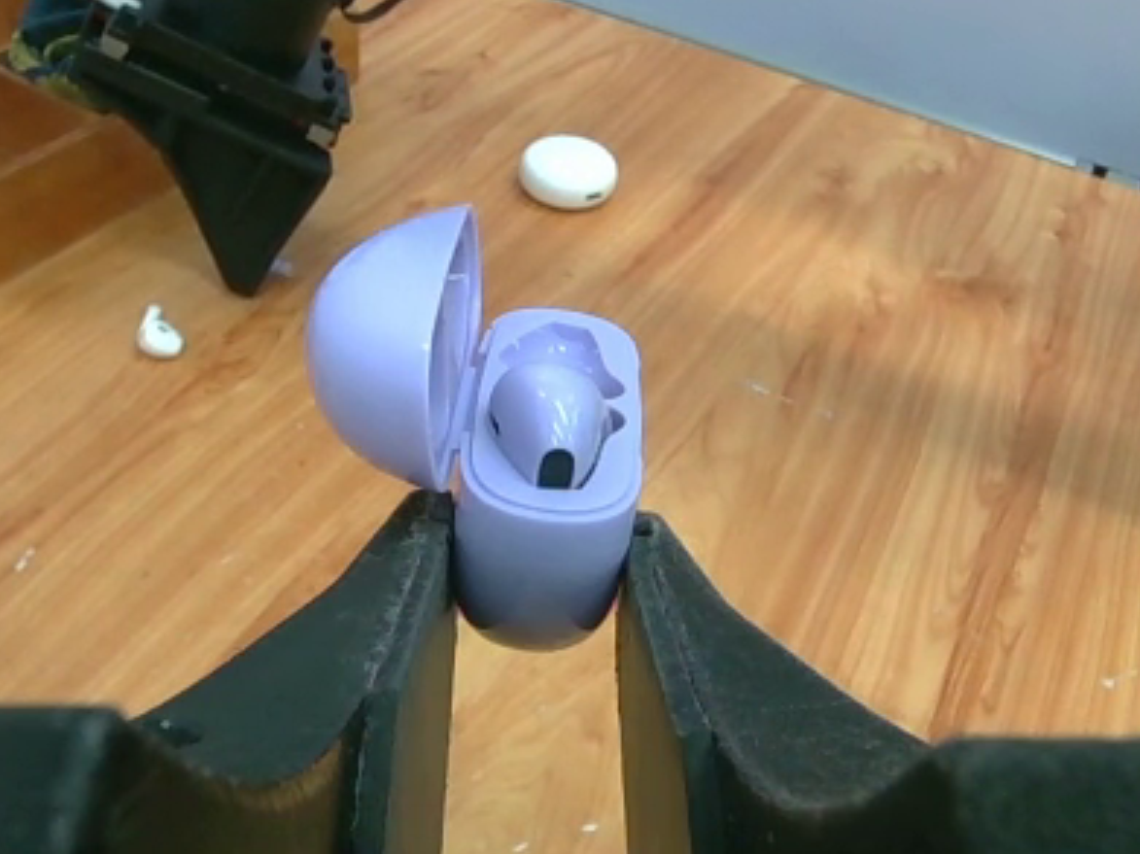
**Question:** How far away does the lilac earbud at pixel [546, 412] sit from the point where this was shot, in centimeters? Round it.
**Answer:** 12

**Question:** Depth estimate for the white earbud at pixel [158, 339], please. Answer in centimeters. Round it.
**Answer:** 46

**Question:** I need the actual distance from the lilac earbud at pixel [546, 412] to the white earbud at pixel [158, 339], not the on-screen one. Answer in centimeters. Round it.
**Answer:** 37

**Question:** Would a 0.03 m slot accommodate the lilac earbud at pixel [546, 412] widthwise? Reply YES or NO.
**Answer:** YES

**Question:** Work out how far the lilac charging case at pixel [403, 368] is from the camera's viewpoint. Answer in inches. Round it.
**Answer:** 5

